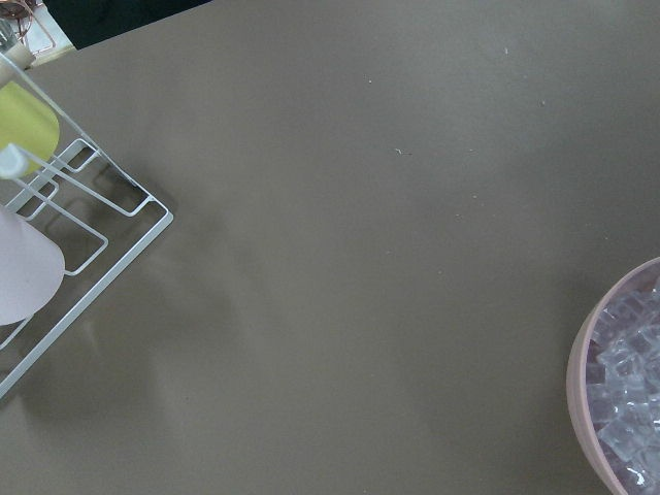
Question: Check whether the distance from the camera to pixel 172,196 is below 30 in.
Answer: Yes.

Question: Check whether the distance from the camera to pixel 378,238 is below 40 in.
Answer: Yes.

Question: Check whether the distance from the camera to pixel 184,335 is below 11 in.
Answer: No.

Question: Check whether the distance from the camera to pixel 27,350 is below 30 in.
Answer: Yes.

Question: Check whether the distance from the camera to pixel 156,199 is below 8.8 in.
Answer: No.

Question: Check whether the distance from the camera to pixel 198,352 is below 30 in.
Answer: Yes.

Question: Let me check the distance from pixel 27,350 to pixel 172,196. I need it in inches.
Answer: Approximately 7.3 in.

